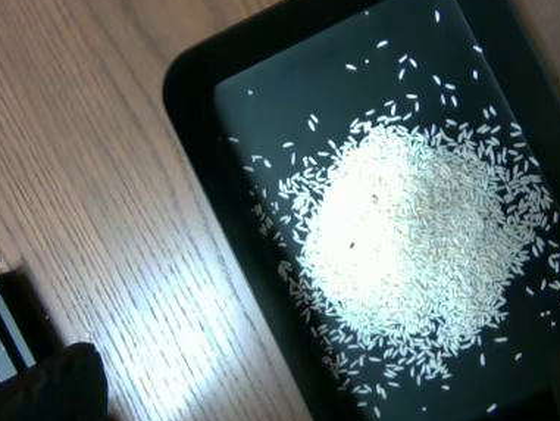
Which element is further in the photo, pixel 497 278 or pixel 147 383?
pixel 147 383

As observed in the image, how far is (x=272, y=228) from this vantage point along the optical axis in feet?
0.95

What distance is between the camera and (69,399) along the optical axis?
93 millimetres

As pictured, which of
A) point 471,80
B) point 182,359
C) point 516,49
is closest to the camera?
point 516,49

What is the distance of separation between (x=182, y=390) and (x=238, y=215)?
0.376ft

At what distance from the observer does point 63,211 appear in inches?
12.31

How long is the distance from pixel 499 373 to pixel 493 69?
178mm

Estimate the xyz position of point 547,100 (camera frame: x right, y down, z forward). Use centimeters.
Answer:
(14.6, -6.0, 24.6)

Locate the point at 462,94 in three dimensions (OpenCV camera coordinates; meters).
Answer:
(0.108, -0.068, 0.270)

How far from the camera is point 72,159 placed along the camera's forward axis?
31.1 centimetres

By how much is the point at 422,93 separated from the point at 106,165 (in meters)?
0.20

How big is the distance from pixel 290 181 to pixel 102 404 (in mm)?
197

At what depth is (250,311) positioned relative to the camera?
296 mm

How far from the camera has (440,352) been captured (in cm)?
27.7

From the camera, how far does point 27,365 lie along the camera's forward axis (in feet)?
0.99

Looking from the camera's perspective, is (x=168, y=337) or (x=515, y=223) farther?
(x=168, y=337)

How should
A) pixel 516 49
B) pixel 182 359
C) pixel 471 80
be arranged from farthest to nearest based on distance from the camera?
pixel 182 359 > pixel 471 80 > pixel 516 49

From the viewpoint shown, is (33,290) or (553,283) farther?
(33,290)

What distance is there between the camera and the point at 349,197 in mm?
282

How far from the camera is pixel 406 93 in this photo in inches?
10.83

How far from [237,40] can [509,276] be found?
0.21 meters

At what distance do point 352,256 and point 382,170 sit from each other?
0.179ft

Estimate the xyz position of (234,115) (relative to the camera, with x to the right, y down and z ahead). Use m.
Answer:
(-0.027, -0.058, 0.292)
